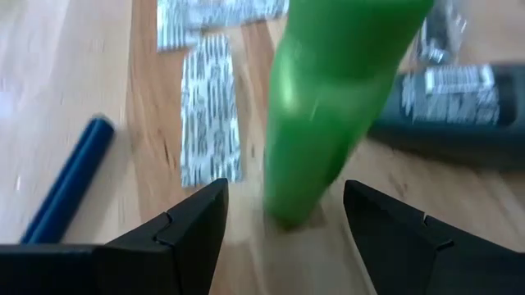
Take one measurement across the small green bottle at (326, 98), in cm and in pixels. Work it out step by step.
Real size ≈ 2.8 cm
Opposite edges: (270, 72), (373, 121)
Size in pixels = √((373 − 270)² + (121 − 72)²) = 114 px
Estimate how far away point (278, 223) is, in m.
0.117
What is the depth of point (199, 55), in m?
0.157
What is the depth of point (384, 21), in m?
0.046
